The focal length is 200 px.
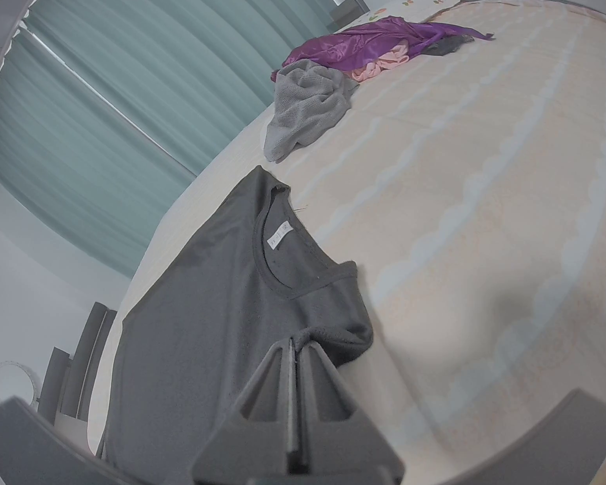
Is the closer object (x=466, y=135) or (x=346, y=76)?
(x=466, y=135)

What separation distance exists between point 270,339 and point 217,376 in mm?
73

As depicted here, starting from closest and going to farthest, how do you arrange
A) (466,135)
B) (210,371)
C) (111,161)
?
(466,135) < (210,371) < (111,161)

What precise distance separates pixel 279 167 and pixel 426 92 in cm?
25.2

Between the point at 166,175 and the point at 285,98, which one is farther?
the point at 166,175

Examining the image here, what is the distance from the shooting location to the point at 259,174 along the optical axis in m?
0.31

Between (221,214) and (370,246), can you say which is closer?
(370,246)

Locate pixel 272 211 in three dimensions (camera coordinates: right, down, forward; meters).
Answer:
(-0.038, -0.039, 0.248)

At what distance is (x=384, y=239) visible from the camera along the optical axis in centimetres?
14.7

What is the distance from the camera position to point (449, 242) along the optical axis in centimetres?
11.4

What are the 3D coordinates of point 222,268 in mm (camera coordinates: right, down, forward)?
(-110, 36, 265)

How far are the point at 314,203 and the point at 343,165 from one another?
0.195 feet

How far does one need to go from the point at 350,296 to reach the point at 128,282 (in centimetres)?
290.2

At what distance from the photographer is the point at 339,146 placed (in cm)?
25.6

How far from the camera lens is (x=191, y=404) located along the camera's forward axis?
0.502ft

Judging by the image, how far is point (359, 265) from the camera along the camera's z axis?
148 millimetres

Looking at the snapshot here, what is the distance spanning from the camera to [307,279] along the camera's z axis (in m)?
0.16

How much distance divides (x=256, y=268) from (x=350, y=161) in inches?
6.31

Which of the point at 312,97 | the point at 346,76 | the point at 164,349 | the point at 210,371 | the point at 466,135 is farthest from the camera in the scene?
the point at 346,76

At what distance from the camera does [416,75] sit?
0.24 metres

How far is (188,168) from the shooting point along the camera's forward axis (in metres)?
1.42

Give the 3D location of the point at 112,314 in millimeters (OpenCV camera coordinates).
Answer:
(-2040, 792, 1579)

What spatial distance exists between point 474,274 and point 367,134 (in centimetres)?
20.3
